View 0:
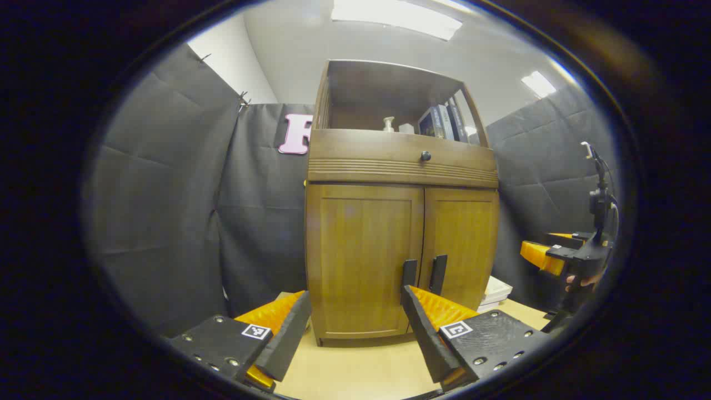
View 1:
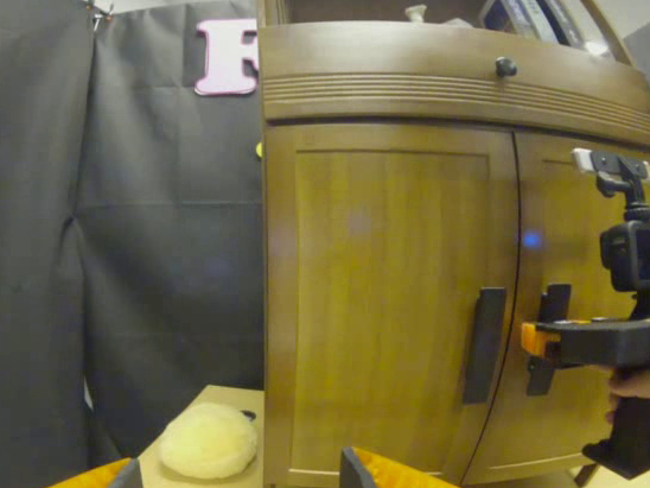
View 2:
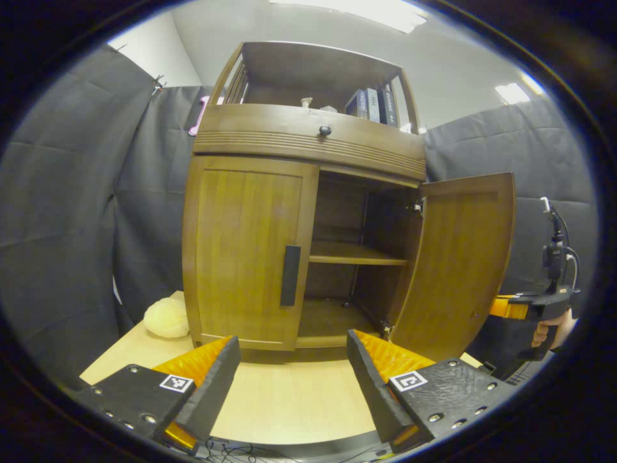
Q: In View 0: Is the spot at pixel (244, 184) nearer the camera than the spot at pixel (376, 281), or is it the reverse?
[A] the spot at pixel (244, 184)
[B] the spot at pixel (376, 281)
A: [B]
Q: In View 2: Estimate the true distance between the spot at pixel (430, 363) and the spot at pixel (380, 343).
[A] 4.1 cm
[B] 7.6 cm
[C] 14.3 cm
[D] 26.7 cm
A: [A]
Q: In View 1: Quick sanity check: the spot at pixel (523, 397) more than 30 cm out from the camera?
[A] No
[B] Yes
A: [B]
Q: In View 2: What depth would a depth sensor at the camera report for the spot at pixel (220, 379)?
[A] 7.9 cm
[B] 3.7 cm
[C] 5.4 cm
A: [A]
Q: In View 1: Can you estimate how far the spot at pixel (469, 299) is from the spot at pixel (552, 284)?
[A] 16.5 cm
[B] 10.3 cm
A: [B]
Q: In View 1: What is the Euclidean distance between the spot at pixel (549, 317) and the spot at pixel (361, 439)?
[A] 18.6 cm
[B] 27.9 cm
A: [B]
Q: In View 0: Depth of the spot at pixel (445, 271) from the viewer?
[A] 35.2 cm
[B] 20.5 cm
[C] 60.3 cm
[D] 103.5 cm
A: [A]
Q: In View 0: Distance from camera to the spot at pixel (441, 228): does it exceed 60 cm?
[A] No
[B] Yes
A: [A]
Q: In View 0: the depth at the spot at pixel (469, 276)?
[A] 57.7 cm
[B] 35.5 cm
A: [B]
